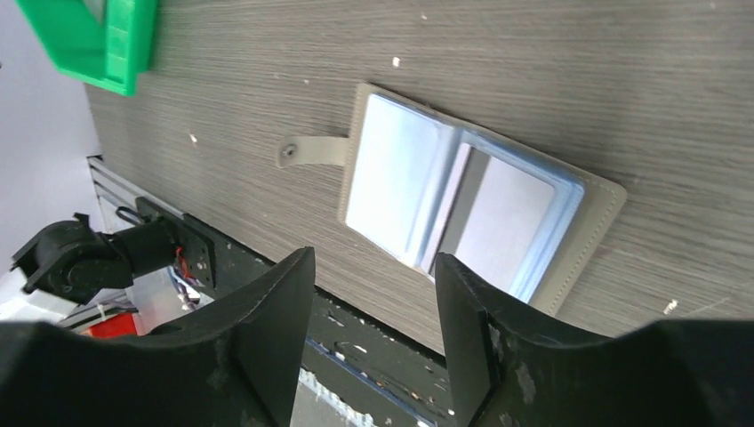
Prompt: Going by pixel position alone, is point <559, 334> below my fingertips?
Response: Yes

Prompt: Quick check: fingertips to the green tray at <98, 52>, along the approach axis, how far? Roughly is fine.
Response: 0.31 m

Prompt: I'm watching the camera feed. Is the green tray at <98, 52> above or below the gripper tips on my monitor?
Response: Above

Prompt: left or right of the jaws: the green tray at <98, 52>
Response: Left

